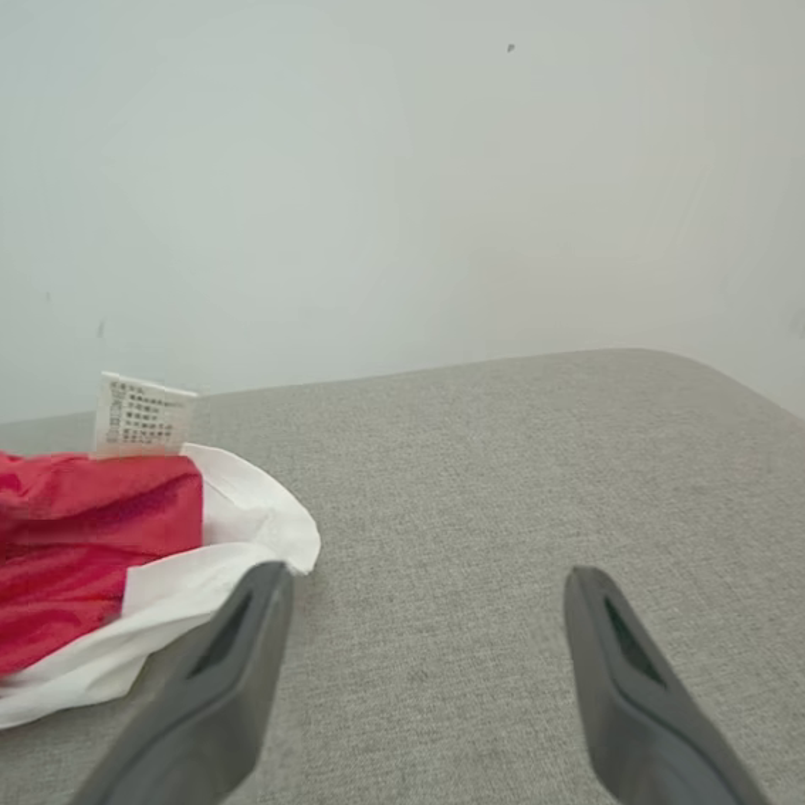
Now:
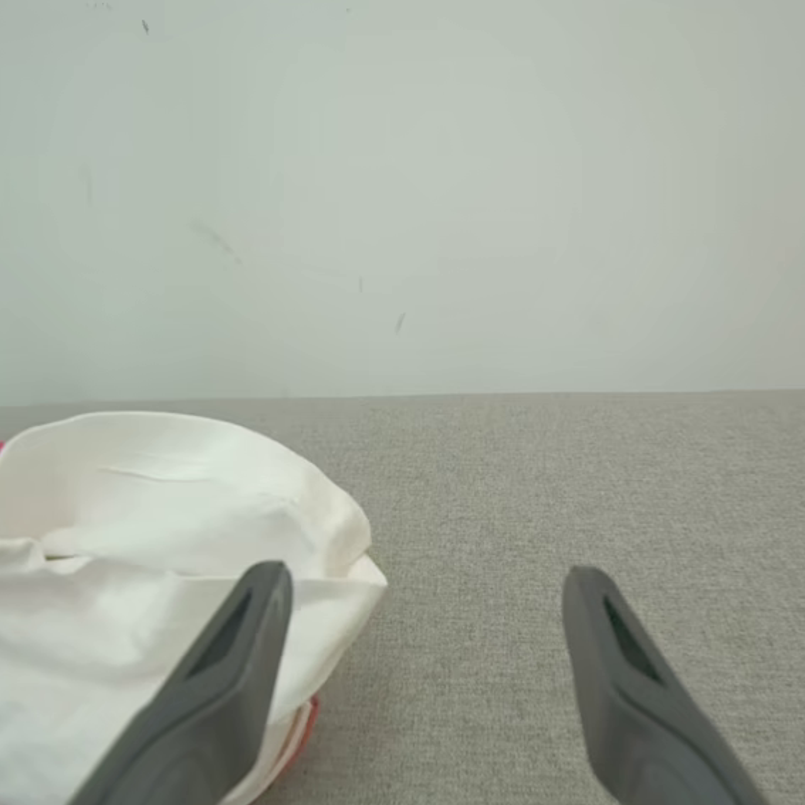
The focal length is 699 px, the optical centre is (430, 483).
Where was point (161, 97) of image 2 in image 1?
out of view
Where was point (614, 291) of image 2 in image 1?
[316, 285]
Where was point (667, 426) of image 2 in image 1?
[344, 411]
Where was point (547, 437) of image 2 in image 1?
[225, 436]
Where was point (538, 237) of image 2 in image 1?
[232, 237]
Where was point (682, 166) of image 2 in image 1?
[358, 162]
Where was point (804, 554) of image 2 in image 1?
[436, 512]
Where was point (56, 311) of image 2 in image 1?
out of view
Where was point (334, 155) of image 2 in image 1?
out of view
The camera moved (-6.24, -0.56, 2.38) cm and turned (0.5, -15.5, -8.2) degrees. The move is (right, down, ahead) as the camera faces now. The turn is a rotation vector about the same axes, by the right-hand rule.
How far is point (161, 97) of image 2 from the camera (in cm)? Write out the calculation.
In image 1: out of view, so can't triangulate
Depth by eye ≈ 53.8 cm
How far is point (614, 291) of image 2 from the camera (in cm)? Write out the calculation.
In image 1: (316, 285)
Lens distortion: small
With the camera's turn undone = (316, 285) rotated by (-0.5, 15.5, 8.2) degrees = (535, 291)
Disparity in x = 535 - 614 = -79 px
Pixels from centre = 535 - 430 = 105 px
Depth = (focal length * move right - pixels from centre * move ahead) / disparity = (699 * (-6.24) - 105 * 2.38) / (-79) = (-4361.76 - 249.9) / (-79) = -4611.66 / (-79) = 58.4 cm
